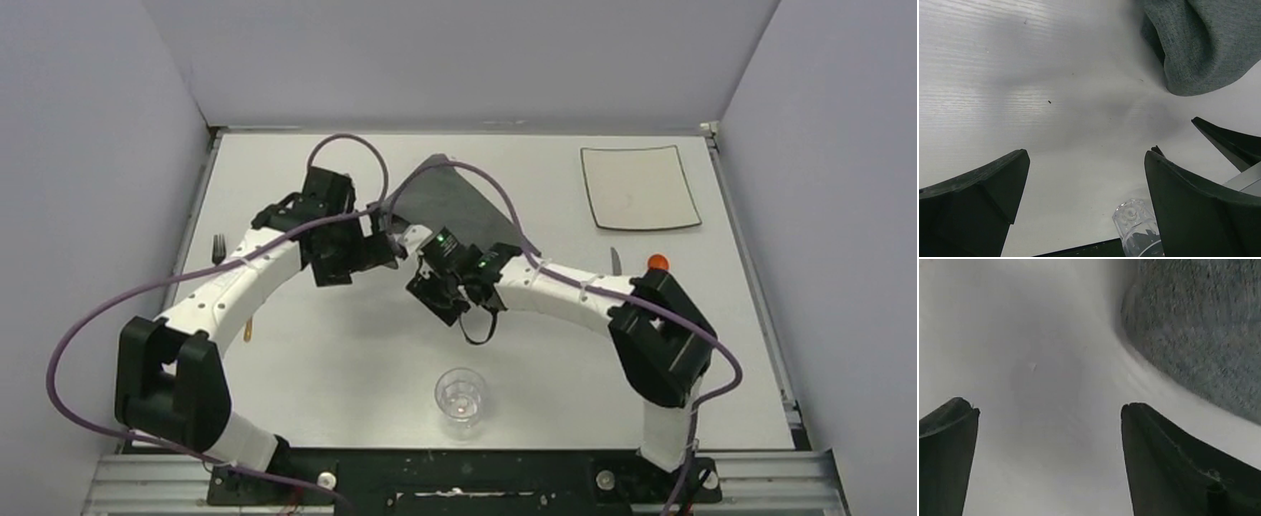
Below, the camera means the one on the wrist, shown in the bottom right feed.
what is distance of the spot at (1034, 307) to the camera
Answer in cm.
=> 18.1
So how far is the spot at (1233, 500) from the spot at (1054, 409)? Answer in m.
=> 0.146
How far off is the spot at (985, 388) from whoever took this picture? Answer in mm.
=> 189
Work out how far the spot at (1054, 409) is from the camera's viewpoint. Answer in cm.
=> 20.5
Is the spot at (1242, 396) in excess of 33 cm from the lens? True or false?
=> false
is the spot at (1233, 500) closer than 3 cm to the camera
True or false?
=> false
